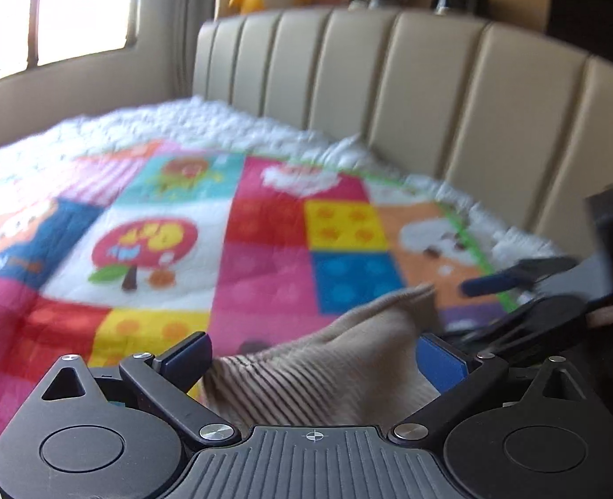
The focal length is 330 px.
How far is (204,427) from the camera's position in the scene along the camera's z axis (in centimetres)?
6.3

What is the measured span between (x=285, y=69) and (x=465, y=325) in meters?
0.76

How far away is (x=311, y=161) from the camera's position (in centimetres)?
60.5

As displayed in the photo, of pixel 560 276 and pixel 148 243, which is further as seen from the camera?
pixel 148 243

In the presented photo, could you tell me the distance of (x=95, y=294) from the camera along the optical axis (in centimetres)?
27.2

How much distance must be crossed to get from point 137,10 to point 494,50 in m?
2.04

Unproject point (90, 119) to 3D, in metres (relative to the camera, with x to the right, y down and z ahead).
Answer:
(-0.766, -0.461, 0.914)

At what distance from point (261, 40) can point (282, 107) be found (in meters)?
0.24

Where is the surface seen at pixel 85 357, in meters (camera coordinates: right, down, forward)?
(-0.180, 0.086, 0.213)

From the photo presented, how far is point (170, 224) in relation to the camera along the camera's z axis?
1.263 ft

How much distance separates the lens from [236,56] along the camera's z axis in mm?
918

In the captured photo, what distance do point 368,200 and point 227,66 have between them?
820 mm

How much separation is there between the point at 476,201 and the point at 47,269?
0.63 metres

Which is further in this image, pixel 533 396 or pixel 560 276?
pixel 560 276

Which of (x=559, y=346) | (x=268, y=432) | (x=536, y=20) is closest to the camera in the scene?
(x=268, y=432)

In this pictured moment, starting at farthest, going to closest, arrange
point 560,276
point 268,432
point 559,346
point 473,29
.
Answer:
point 473,29, point 560,276, point 559,346, point 268,432

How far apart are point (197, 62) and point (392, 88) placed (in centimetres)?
91.9

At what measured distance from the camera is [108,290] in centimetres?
27.8

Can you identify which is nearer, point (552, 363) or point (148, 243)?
point (552, 363)

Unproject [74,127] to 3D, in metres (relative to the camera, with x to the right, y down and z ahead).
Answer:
(-0.766, -0.405, 0.834)

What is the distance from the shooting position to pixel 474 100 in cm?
46.1

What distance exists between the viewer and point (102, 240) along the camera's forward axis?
1.135 feet

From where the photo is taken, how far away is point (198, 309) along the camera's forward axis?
277mm
